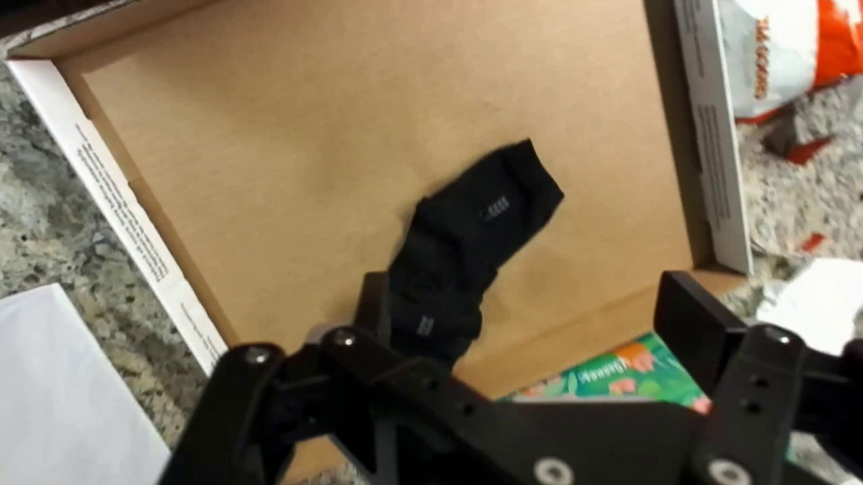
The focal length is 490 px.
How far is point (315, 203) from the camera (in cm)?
34.9
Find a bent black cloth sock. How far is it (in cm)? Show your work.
Location: (460, 248)
Edge pixels: (414, 214), (500, 267)
Apparent size = sqrt((500 - 414)**2 + (267 - 214)**2) = 101 px
True size ~ 7.8 cm
Depth = focal length * true size / apparent size = 490 * 7.8 / 101 = 37.8 cm
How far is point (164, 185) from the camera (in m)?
0.33
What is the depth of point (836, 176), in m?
0.42
